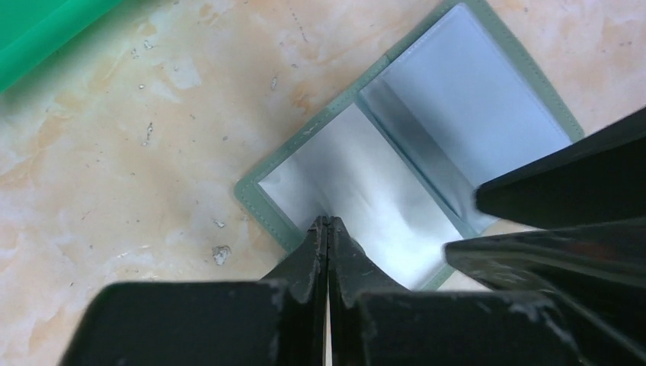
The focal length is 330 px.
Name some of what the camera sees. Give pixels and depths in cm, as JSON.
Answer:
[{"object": "card holder", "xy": [426, 152], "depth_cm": 16.8}]

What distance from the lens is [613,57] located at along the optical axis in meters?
0.187

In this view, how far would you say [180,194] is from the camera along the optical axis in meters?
0.152

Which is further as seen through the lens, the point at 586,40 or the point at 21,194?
the point at 586,40

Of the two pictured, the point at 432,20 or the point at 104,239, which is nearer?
the point at 104,239

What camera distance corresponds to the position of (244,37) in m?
0.155

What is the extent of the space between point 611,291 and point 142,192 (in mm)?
167

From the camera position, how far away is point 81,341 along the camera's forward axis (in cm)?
3.0

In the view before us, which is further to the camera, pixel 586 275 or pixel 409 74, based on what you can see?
pixel 409 74

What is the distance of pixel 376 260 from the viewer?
165mm

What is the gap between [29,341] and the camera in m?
0.142

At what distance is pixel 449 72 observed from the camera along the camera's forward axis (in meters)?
0.170

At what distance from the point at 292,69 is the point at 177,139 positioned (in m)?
0.063

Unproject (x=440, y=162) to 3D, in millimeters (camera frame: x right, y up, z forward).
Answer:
(58, 10, 169)

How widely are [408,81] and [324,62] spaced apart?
4.3 centimetres

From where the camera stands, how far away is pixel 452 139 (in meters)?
0.170

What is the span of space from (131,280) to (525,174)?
0.172 metres

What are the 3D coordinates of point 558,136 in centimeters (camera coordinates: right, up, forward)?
(12.6, 2.6, 17.9)
